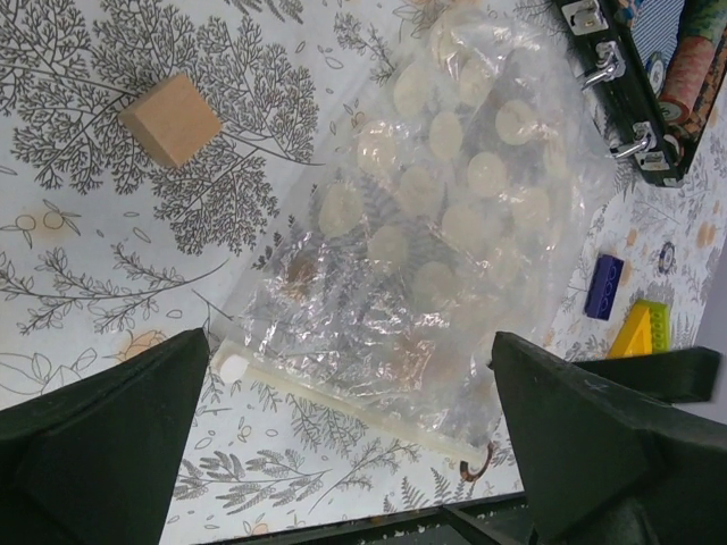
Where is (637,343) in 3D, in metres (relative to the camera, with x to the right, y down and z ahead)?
(0.324, 0.084, 0.578)

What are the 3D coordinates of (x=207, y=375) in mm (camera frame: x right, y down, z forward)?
(-77, 50, 237)

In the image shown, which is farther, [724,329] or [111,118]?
[724,329]

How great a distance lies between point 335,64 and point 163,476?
210mm

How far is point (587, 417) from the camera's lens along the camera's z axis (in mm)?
88

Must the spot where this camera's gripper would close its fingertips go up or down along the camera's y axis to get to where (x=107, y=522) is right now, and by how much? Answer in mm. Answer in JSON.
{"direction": "down", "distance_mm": 26}

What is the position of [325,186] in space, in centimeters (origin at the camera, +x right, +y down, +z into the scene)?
(-2.0, -4.6, 26.1)

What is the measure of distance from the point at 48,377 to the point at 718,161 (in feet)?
2.593

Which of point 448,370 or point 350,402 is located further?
point 448,370

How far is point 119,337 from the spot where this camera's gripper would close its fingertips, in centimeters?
11.5

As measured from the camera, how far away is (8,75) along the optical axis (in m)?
0.166

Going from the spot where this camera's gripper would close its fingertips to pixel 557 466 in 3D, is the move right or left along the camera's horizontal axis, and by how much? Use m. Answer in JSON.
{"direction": "right", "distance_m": 0.045}

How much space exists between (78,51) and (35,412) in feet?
0.502

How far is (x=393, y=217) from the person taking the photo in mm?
297

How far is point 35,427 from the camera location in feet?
0.236

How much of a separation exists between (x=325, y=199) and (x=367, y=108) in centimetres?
5.6

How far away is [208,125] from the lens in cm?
19.0

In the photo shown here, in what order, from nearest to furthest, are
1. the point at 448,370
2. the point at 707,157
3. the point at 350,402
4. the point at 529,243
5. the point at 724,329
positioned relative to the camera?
the point at 350,402 < the point at 448,370 < the point at 529,243 < the point at 707,157 < the point at 724,329

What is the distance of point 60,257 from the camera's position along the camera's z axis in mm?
187

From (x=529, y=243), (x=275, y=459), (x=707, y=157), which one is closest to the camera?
(x=275, y=459)

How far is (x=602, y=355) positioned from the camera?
53.9 cm

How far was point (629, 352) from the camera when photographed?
0.569 m

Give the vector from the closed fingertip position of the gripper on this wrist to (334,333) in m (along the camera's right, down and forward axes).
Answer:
(-0.012, 0.015, 0.135)

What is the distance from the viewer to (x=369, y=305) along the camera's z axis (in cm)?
29.8

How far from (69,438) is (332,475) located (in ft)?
0.825

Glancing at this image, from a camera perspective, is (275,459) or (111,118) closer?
(111,118)

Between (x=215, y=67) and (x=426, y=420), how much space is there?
269 millimetres
